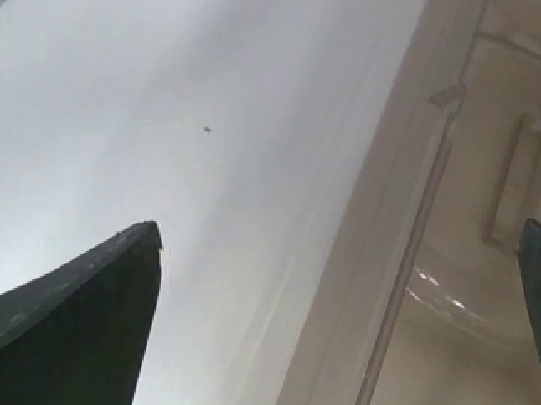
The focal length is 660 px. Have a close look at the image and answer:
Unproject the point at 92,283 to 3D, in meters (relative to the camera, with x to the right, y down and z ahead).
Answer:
(-0.030, 0.014, 0.118)

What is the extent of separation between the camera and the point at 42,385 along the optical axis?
0.328ft

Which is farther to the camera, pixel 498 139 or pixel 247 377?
pixel 498 139

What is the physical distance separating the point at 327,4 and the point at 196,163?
115mm

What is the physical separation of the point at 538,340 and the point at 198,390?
18.9 centimetres

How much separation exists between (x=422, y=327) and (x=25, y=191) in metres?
0.197

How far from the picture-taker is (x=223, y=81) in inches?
12.62

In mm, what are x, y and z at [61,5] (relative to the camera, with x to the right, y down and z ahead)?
(-94, -89, 303)

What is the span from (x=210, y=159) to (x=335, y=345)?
10.6 cm

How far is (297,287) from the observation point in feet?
1.035

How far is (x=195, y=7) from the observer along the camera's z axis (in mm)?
322

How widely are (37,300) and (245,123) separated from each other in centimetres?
22.2

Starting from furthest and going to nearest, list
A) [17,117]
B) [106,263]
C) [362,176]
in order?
[362,176] → [17,117] → [106,263]

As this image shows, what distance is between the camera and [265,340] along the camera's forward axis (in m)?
0.306

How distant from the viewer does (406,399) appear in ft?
1.055

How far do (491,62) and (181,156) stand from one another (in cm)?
19.2

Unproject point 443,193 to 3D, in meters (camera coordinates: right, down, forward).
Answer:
(0.093, -0.005, 0.347)

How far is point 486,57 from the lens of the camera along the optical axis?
1.219 feet

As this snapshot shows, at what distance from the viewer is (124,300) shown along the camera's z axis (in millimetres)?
133

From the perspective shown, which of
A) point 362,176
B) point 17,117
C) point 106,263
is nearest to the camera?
point 106,263

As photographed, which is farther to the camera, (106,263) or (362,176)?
(362,176)

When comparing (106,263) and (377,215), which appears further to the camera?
(377,215)

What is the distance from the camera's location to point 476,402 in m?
0.333
